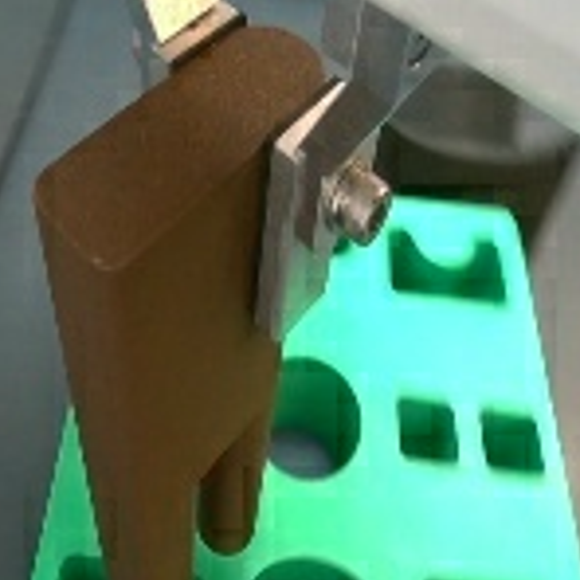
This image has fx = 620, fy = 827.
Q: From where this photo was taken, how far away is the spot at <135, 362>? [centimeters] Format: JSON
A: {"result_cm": 12.1}
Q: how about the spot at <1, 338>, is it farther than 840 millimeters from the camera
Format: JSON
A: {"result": false}
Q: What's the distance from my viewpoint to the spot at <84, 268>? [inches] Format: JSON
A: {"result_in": 4.2}
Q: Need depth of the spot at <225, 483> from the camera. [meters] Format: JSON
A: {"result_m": 0.201}
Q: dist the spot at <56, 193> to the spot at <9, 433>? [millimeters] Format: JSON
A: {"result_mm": 252}
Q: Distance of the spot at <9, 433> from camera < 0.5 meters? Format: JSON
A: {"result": true}
